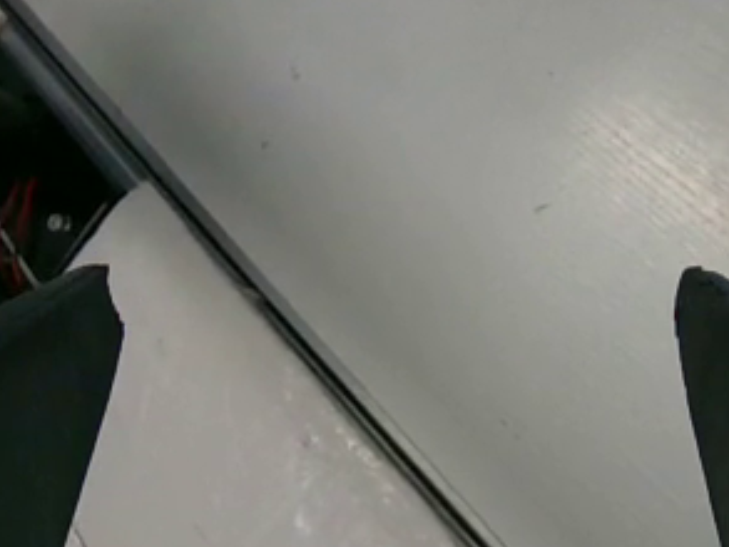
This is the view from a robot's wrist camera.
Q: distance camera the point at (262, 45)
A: About 516 mm.
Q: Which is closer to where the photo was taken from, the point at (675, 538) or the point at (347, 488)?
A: The point at (675, 538) is closest.
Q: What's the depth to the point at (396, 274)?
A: Roughly 435 mm.
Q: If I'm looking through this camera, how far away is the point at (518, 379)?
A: About 391 mm from the camera.
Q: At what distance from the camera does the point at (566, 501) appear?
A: Its depth is about 369 mm.
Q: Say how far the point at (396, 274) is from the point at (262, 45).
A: 161 mm
